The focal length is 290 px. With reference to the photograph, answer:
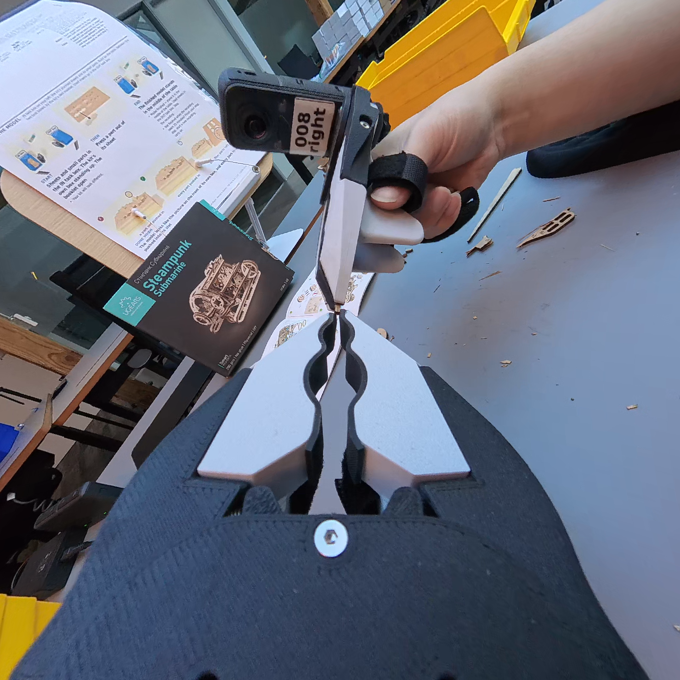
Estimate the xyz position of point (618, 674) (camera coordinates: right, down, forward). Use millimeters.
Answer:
(39, 46, 40)

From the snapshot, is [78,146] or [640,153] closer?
[640,153]

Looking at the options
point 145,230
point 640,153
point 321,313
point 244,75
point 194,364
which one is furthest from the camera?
point 194,364

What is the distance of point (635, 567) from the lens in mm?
122

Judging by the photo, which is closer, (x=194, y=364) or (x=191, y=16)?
(x=194, y=364)

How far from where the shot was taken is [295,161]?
2.444m

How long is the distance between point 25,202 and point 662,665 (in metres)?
0.664

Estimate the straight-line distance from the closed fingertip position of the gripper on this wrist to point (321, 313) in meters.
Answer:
0.224

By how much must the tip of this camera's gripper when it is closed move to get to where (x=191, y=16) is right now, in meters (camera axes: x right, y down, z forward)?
(-1.934, -4.189, 3.554)

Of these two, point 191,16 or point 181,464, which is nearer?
point 181,464

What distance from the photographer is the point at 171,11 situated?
3.554 meters

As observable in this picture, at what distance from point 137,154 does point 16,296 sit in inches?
151.86

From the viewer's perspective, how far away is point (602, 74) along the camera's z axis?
18.6 cm

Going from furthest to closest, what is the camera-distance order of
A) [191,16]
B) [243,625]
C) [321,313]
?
[191,16] → [321,313] → [243,625]

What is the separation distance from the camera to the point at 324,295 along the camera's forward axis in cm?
15.4

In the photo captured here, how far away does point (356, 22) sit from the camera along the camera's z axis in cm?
239.8

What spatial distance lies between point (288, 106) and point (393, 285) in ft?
0.617

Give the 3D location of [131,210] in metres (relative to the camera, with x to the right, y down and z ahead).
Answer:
(-0.305, -0.189, 0.417)

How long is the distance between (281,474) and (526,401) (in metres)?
0.175

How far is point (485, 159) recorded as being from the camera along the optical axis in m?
0.206

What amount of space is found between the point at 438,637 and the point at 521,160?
40.8 centimetres

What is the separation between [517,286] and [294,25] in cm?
662.7

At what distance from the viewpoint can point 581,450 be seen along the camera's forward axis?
153 millimetres

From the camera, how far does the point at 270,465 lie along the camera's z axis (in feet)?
0.217

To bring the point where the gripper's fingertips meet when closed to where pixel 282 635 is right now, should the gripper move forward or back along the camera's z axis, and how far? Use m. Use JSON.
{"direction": "back", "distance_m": 0.113}

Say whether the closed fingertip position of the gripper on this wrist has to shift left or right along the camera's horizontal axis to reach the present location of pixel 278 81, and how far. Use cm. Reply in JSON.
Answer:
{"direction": "left", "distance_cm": 4.1}

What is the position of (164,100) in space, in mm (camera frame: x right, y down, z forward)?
(-276, -376, 448)
